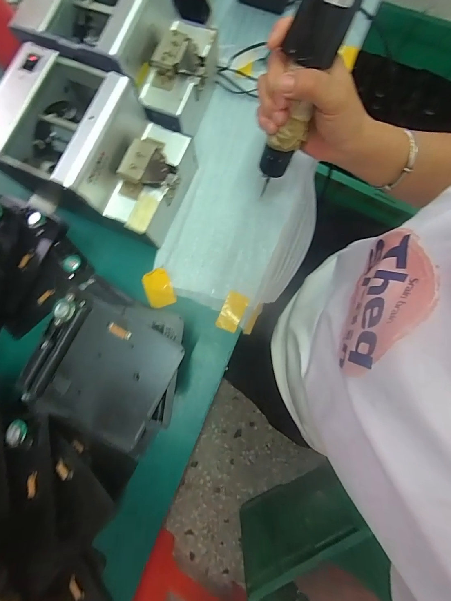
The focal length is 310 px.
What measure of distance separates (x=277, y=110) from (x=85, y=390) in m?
0.325

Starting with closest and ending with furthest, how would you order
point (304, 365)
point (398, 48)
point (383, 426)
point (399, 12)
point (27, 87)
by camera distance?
point (383, 426)
point (27, 87)
point (304, 365)
point (399, 12)
point (398, 48)

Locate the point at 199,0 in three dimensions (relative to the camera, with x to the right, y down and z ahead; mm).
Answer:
(-39, -437, 407)

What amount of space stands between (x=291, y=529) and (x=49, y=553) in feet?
2.416

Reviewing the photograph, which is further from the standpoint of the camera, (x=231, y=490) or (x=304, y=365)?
(x=231, y=490)

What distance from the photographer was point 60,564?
1.129 ft

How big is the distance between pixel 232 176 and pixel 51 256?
26.2 cm

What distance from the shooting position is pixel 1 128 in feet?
0.895

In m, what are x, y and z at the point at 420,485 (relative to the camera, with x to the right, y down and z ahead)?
(0.114, 0.107, 0.207)

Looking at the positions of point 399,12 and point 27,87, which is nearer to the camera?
point 27,87

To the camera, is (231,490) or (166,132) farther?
(231,490)

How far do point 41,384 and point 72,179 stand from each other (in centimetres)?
19.4

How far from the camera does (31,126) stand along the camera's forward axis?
11.39 inches

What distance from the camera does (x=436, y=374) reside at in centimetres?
21.9

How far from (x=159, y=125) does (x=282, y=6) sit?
28.7 centimetres

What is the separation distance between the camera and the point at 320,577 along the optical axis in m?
0.746

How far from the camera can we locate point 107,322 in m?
0.313

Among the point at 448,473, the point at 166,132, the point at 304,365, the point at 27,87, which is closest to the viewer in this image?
the point at 448,473

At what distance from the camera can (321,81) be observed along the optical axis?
248 millimetres

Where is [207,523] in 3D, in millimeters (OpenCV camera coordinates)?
(-62, 698, 1092)

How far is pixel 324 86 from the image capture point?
0.250m

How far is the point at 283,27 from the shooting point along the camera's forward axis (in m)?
0.236

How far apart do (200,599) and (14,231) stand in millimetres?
1123
